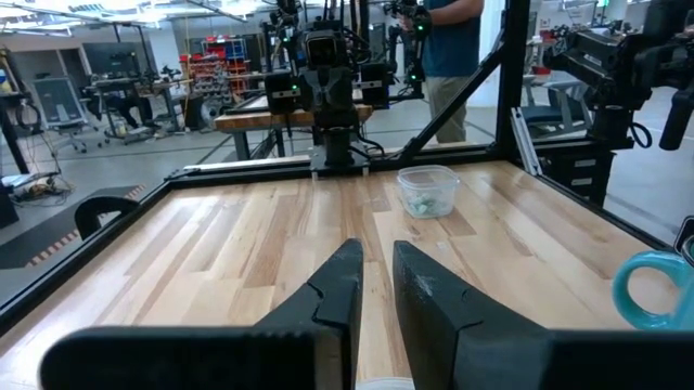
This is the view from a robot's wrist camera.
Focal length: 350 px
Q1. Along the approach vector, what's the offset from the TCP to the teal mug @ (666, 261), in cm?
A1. Approximately 12.7 cm.

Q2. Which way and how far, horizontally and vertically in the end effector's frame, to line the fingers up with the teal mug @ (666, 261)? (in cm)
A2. Right 22.1 cm, down 7.5 cm.

